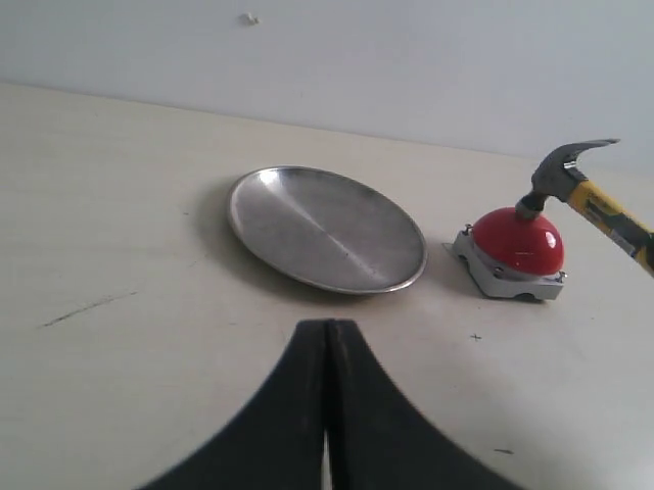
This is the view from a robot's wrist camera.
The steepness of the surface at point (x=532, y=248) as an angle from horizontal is 53 degrees.
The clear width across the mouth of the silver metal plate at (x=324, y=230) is 186 mm.
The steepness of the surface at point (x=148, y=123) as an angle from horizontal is 0 degrees.
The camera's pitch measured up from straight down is 56 degrees.
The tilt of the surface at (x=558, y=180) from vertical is 8 degrees.
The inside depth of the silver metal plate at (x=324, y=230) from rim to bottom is 18 mm.
